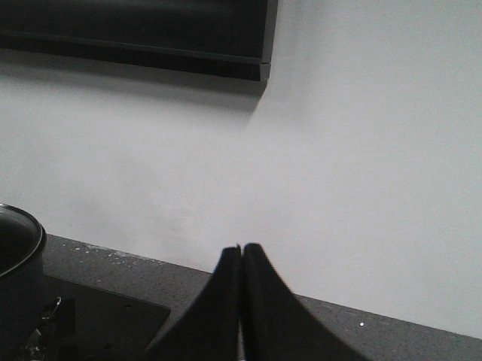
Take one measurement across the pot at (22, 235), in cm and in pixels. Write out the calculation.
Real size ≈ 12.6 cm
Edges: (22, 210), (22, 341)
Size in the image = 341 - 210 = 131 px
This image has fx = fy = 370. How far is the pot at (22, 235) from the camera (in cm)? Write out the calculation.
Distance = focal length × real size / size in the image = 370 × 12.6 / 131 = 35.6 cm
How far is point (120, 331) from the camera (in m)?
0.435
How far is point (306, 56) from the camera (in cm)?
44.2
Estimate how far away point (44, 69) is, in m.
0.538
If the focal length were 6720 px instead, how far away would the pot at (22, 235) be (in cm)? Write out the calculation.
Distance = focal length × real size / size in the image = 6720 × 12.6 / 131 = 646.4 cm
